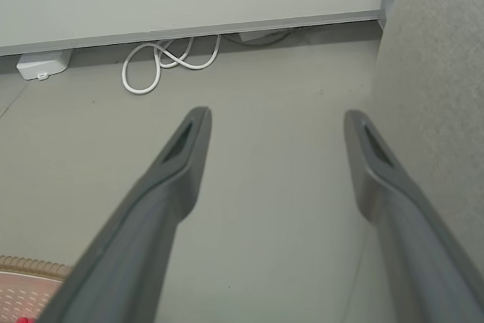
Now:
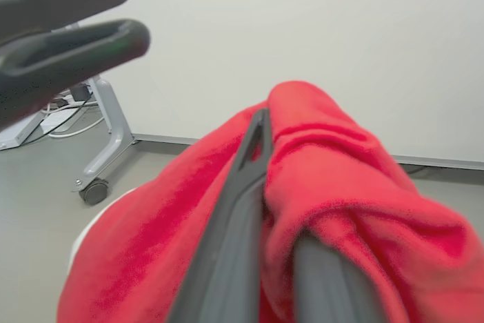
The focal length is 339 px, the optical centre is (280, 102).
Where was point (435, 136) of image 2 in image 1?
out of view
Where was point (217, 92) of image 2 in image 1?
out of view
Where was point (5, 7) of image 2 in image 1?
moved
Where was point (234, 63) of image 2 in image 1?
out of view
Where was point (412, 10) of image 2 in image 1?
out of view
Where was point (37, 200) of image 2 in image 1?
out of view
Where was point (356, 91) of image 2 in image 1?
out of view
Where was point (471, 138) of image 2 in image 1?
out of view
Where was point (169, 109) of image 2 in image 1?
out of view
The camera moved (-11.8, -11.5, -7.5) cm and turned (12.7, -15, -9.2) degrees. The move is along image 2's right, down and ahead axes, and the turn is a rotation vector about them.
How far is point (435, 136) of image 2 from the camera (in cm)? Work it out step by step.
Same point in image 1: out of view, so can't triangulate
Depth by eye ≈ 67.1 cm
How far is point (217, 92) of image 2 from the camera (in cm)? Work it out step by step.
Same point in image 1: out of view, so can't triangulate
Depth by eye ≈ 76.9 cm
